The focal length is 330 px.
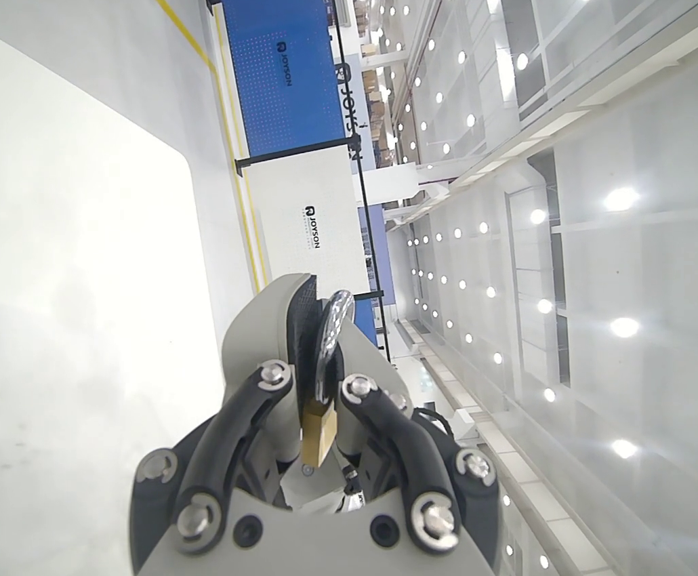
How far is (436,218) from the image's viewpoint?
33.166ft

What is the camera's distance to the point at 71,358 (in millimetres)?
279

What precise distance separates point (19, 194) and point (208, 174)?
7.515 feet

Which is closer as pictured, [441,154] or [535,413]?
[535,413]

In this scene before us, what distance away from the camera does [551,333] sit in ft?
22.929

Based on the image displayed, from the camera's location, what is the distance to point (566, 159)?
608.6 cm

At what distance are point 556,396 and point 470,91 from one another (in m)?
6.946

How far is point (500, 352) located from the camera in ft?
27.946

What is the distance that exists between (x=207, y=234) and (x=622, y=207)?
618.1 cm

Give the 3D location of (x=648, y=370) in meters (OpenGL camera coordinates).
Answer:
(4.773, -1.303, -5.149)

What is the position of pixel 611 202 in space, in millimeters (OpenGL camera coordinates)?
(4245, 1386, -5410)

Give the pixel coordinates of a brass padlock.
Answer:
(316, 437)

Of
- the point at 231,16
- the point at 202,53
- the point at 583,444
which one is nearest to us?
the point at 202,53

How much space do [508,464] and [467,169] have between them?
7.076 m

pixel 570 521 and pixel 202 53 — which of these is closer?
pixel 202 53

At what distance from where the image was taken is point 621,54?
4.469 meters

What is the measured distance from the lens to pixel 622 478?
570.8cm

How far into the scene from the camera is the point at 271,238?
303.2cm
